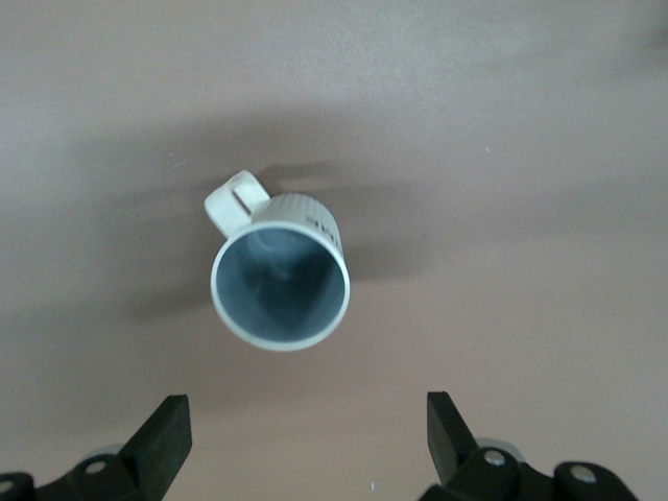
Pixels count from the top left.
How far does point column 387, row 463 lie from the point of view of this shot? (in centimeters) Just the number.
40.8
At what distance from the camera does point column 575, row 372 appear? (in centimeters) Just the number.
37.5
Along the viewing direction, how far away is point column 84, row 42? (in centimeters) Just the number.
27.0
